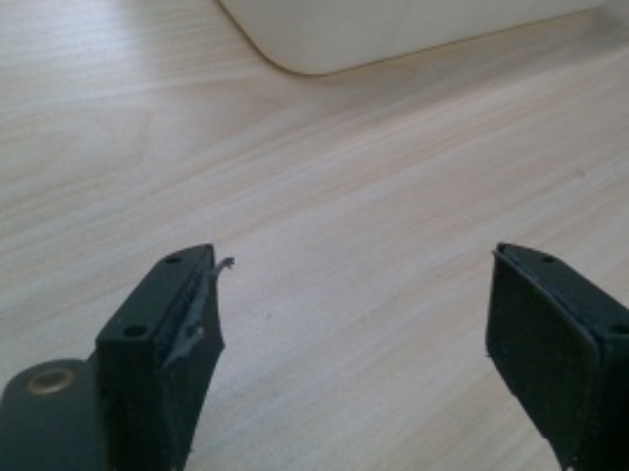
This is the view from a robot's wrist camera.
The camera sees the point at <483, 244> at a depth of 20.3 cm.
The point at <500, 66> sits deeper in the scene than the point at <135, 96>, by 8.1 cm.
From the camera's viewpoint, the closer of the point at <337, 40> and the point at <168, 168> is the point at <168, 168>.
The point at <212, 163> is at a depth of 18.8 cm.
